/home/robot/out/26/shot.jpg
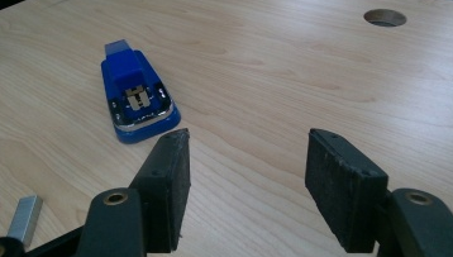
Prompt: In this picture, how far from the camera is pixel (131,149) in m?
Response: 0.230

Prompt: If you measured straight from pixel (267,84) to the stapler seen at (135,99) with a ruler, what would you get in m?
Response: 0.126

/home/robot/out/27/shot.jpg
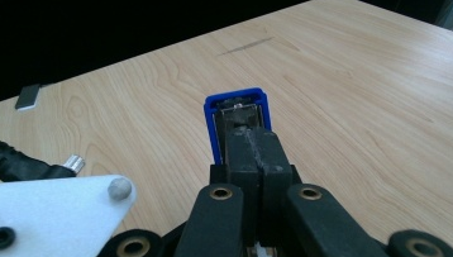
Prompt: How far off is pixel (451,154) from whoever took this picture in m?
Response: 0.220

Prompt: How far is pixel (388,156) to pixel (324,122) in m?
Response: 0.061

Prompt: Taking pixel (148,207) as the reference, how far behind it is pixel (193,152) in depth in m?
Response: 0.038

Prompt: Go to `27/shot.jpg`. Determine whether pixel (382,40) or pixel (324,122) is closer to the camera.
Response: pixel (324,122)

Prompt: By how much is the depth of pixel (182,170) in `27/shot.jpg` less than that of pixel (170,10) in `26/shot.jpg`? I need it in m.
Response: 0.179

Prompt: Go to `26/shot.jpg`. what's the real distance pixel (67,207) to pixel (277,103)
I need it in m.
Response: 0.191

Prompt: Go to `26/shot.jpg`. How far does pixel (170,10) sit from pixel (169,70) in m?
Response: 0.156

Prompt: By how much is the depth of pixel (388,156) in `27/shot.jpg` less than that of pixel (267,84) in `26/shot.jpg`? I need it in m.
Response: 0.049

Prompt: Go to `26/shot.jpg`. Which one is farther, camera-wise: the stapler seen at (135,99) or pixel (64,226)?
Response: stapler seen at (135,99)

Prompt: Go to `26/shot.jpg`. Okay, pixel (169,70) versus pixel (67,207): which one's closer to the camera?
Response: pixel (67,207)

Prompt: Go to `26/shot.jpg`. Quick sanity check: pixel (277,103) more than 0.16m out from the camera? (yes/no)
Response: Yes.

